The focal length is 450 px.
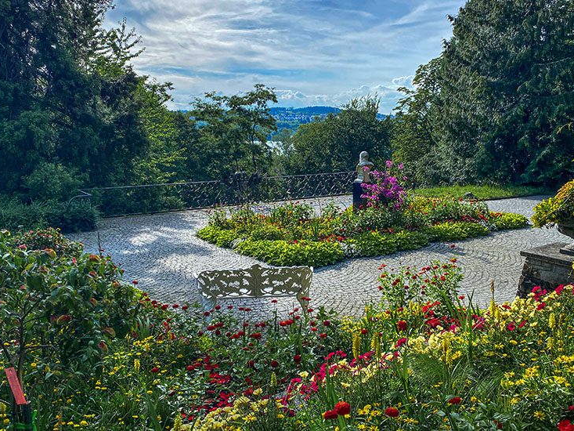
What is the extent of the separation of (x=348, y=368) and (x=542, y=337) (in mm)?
1484

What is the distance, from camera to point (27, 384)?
125 inches

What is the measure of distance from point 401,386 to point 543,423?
748mm

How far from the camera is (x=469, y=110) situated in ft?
60.2

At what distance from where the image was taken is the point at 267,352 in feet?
13.2

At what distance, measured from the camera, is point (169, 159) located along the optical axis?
2248 centimetres

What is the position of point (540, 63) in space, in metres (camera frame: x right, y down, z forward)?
(9.59, -5.76, 16.94)

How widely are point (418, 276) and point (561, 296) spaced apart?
152 cm

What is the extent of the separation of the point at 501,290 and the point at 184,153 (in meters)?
22.0

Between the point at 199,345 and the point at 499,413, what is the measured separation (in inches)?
106

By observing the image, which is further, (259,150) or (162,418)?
(259,150)

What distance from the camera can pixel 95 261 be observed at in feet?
8.57

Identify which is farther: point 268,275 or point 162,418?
point 268,275

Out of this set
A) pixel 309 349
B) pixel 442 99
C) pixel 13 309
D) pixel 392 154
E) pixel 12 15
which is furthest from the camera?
pixel 392 154

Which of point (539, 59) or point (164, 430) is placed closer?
point (164, 430)

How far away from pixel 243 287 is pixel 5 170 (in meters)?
11.2

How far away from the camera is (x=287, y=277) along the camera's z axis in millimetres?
5098

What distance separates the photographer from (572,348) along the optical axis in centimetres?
289

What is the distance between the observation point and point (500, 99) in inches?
685

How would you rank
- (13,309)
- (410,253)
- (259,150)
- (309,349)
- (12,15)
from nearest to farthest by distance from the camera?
(13,309) → (309,349) → (410,253) → (12,15) → (259,150)

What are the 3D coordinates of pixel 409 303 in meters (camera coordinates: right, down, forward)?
(1.20, 0.86, 4.36)

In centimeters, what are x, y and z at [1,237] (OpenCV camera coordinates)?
(-170, 13, 267)

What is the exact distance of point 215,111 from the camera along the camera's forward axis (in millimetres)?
24359
